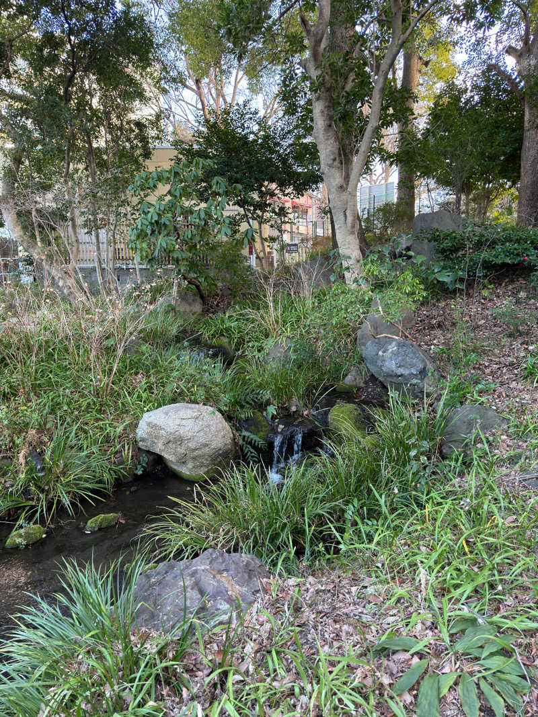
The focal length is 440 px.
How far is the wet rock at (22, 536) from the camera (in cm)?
346.7
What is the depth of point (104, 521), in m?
3.641
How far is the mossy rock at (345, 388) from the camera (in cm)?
552.3
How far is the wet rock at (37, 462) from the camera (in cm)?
395.5
